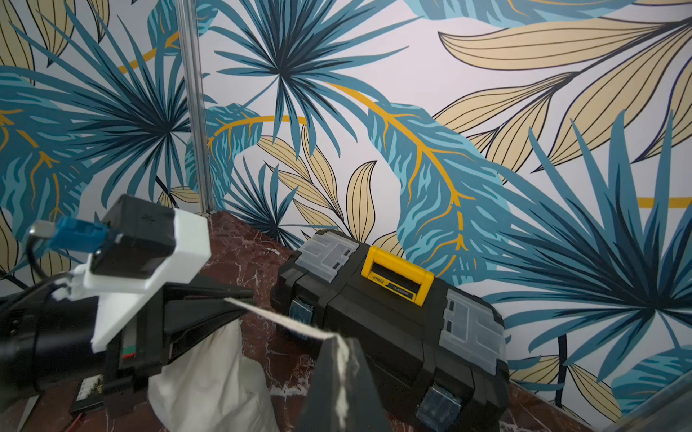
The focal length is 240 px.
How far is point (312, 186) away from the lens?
654mm

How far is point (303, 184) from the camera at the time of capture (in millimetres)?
666

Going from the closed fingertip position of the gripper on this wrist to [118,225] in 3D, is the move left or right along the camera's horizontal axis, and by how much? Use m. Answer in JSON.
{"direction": "left", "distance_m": 0.108}

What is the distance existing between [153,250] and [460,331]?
0.43 metres

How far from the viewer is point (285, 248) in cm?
77.0

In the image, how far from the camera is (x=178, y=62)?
0.67m

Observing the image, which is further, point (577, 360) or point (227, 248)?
point (227, 248)

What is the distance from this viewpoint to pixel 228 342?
0.27 meters

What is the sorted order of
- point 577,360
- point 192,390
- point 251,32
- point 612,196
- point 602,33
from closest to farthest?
point 192,390 < point 602,33 < point 612,196 < point 577,360 < point 251,32

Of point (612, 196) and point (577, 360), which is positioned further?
point (577, 360)

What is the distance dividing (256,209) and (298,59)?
1.421 ft

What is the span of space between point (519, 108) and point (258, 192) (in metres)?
0.67

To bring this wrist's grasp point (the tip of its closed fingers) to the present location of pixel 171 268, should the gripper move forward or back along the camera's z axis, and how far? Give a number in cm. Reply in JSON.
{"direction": "forward", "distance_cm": 3.9}

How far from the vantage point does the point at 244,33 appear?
1.950 ft

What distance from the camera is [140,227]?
121 mm

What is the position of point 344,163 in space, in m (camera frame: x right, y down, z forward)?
(0.009, -0.109, 0.589)

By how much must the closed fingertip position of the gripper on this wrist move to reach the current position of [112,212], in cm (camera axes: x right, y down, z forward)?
(-12.3, -5.0, 3.6)

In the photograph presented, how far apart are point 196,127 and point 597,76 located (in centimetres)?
92.0

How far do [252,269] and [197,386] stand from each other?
0.44 meters

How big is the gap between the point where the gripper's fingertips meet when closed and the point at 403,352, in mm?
328

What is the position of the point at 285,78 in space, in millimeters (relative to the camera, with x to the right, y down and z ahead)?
(-130, -300, 584)

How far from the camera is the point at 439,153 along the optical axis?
0.48m

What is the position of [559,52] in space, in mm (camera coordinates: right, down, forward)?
(327, -221, 360)

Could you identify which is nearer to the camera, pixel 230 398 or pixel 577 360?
pixel 230 398

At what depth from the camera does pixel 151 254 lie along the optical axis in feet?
0.40

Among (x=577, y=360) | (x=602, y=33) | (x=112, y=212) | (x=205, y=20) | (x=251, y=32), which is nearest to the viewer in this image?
(x=112, y=212)

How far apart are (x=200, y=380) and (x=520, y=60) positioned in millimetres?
592
